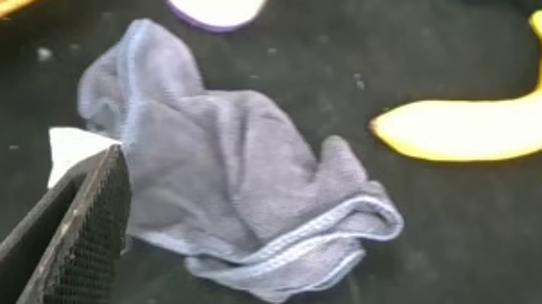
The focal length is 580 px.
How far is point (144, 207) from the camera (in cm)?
26.2
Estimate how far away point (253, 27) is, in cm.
34.1
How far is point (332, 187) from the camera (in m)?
0.251
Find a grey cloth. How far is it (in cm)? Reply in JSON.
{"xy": [264, 211], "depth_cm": 25.0}
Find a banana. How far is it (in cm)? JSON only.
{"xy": [447, 132], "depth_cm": 33.3}
